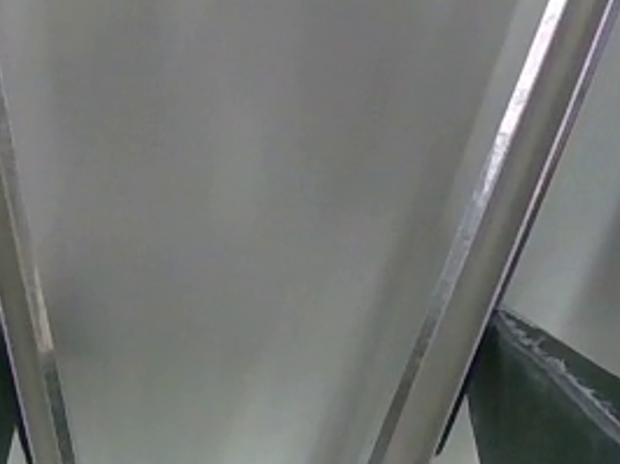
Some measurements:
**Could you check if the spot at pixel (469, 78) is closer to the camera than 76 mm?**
No.

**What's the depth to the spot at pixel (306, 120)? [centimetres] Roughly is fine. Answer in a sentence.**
From the lens, the spot at pixel (306, 120) is about 14 cm away.

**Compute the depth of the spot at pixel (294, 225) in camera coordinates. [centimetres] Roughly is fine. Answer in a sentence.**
The camera sees the spot at pixel (294, 225) at a depth of 15 cm.

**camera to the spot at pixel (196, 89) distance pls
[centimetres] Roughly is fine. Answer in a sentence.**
Along the camera's viewing axis, the spot at pixel (196, 89) is 14 cm out.

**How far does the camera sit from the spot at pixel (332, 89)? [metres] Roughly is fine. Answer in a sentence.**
Measured from the camera, the spot at pixel (332, 89) is 0.14 m away.

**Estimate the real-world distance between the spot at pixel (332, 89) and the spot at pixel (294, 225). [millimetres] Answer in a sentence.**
The distance from the spot at pixel (332, 89) to the spot at pixel (294, 225) is 23 mm.

